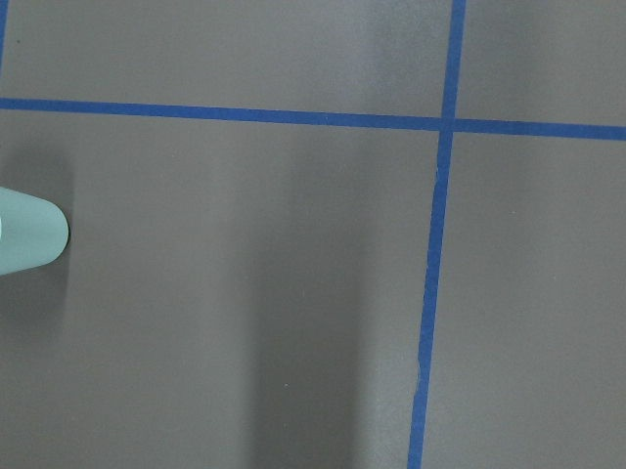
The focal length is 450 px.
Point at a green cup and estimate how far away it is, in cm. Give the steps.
Location: (33, 225)
Endpoints: (34, 196), (34, 267)
Size in pixels = 267 - 196 = 71 px
True size ~ 5.6 cm
Depth = focal length * true size / size in pixels = 450 * 5.6 / 71 = 35.5 cm
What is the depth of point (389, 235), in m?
0.349
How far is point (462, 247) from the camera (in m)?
0.341
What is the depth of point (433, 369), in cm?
34.3
